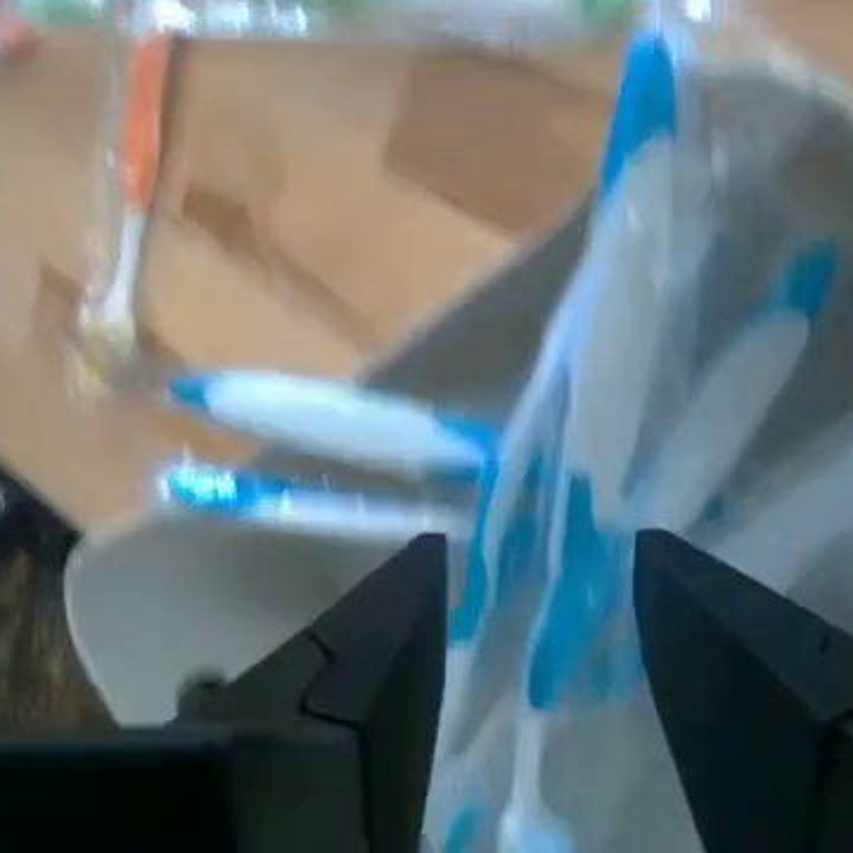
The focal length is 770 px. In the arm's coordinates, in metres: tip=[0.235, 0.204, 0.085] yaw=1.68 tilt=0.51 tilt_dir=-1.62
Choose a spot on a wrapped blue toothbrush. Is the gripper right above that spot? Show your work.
Wrapped blue toothbrush: at (588, 451)
Spot straight below the gripper: (636, 480)
Gap right in the picture ~ -0.007 m
Gap up in the picture ~ 0.006 m
Picture right, in the arm's axes = (cos(yaw), sin(yaw)) = (cos(1.68), sin(1.68)) = (-0.109, 0.994)
Picture up, in the arm's axes = (-sin(yaw), cos(yaw)) = (-0.994, -0.109)
Move = gap right * picture right + gap up * picture up = -0.007 * (-0.109, 0.994) + 0.006 * (-0.994, -0.109) = (-0.005, -0.008) m
New position = tip + move = (0.235, 0.204) + (-0.005, -0.008) = (0.230, 0.196) m
Distance to move = sqrt((-0.005)**2 + (-0.008)**2) = 0.009 m
Lined up (within 0.02 m)? 0.009 < 0.02, so yes
